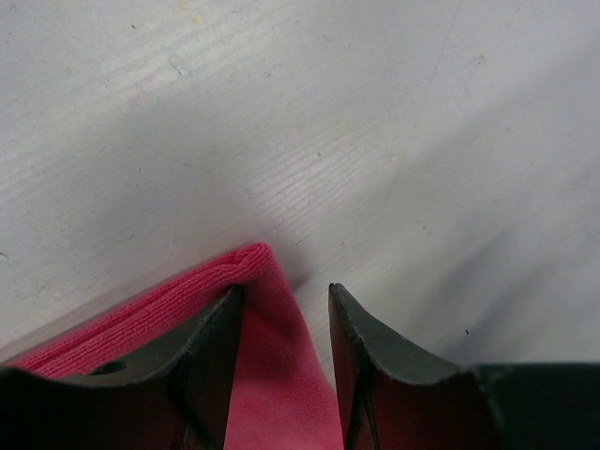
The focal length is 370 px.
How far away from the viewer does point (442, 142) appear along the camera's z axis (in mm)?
173

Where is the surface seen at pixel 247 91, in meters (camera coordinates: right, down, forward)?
(-0.022, -0.052, 0.137)

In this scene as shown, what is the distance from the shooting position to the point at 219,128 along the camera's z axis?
0.14 metres

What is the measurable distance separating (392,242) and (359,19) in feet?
0.32

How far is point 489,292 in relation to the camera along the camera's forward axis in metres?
0.21

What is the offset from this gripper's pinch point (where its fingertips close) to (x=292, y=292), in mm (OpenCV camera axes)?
(2, 5, 18)

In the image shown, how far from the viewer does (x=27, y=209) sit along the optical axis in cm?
12.3

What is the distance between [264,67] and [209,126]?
0.100 ft

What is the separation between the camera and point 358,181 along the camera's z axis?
163 mm

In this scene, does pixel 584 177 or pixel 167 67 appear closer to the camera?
pixel 167 67

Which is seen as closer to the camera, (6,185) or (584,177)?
(6,185)

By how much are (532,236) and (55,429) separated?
0.23 m

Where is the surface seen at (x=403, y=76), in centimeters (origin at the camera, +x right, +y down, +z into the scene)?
(4.2, -6.6, 15.7)

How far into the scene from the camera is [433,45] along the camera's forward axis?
0.16m

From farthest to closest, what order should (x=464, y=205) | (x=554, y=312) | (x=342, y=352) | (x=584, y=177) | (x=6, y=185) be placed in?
(x=554, y=312), (x=584, y=177), (x=464, y=205), (x=6, y=185), (x=342, y=352)

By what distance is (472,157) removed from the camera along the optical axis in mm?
181

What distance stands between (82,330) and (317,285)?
0.316ft

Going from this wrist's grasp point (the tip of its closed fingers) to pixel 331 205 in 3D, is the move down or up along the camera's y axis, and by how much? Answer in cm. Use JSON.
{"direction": "up", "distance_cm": 3.4}

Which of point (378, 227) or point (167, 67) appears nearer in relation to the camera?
point (167, 67)

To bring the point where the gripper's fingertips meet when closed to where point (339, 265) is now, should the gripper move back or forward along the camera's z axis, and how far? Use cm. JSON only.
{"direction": "forward", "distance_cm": 2.3}

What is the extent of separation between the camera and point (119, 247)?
13.7 cm

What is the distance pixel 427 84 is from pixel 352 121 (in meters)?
0.04

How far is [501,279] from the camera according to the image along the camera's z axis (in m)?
0.21

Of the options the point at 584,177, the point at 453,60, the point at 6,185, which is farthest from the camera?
the point at 584,177

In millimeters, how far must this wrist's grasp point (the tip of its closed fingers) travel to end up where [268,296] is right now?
10

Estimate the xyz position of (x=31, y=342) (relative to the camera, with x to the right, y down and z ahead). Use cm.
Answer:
(-10.2, 4.3, 13.5)

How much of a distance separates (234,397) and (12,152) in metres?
0.13
